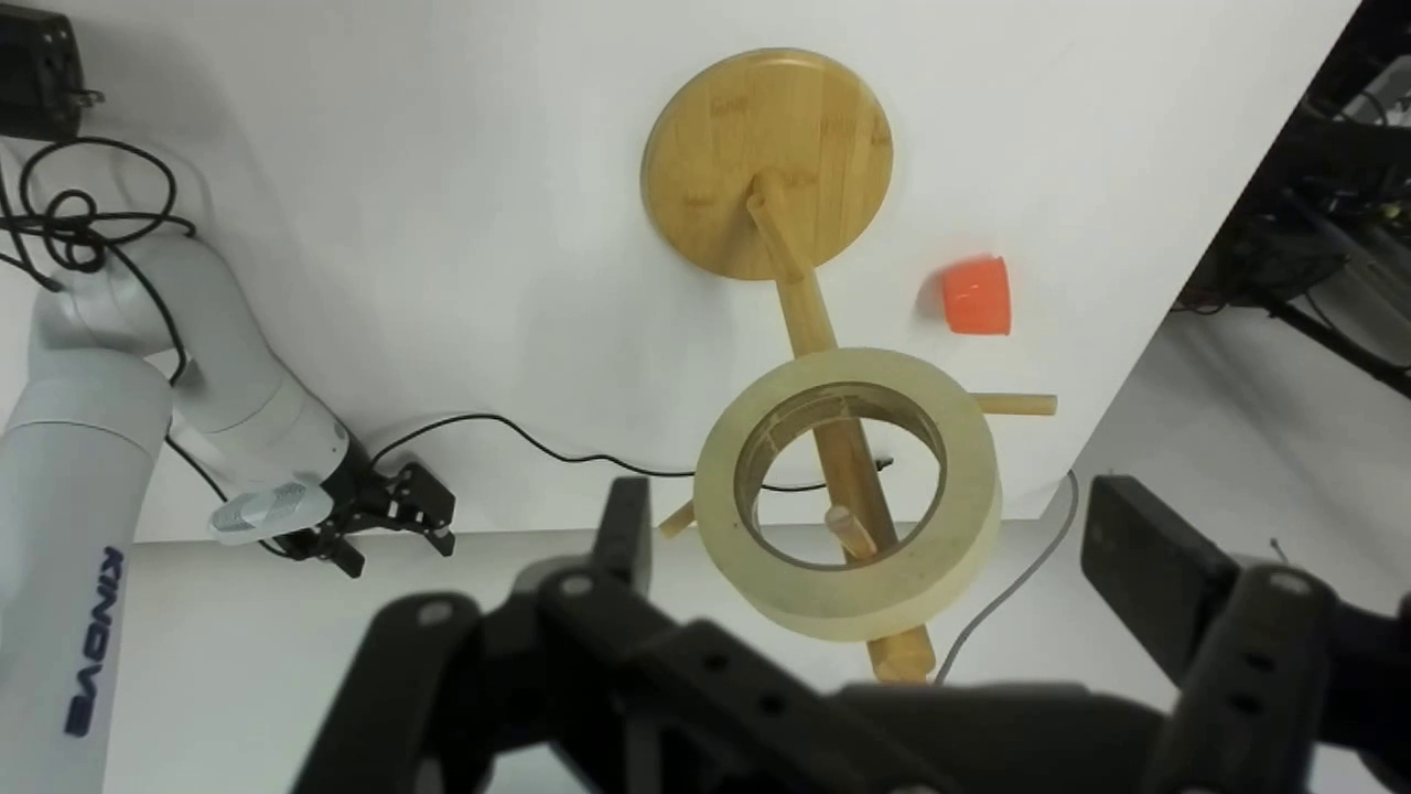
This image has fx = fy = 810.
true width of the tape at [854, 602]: 107 millimeters
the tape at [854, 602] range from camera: 267 millimeters
